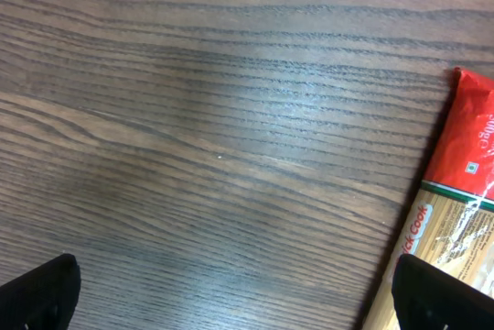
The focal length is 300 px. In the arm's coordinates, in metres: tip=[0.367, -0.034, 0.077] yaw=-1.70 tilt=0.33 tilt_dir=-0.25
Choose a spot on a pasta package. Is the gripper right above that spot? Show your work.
Pasta package: pixel (459, 223)
Spot straight below the gripper: (224, 203)
Error right in the image ≈ 0.132 m
Error up in the image ≈ -0.006 m
Image right, in the arm's axes = (cos(yaw), sin(yaw)) = (cos(-1.70), sin(-1.70)) = (-0.129, -0.992)
Image up, in the arm's axes = (-sin(yaw), cos(yaw)) = (0.992, -0.129)
Move = error right * image right + error up * image up = 0.132 * (-0.129, -0.992) + (-0.006) * (0.992, -0.129) = (-0.023, -0.130) m
New position = tip + move = (0.367, -0.034) + (-0.023, -0.130) = (0.344, -0.164) m
Length of the move = sqrt((-0.023)^2 + (-0.130)^2) = 0.132 m
Lined up (within 0.02 m)? 0.132 >= 0.02, so no
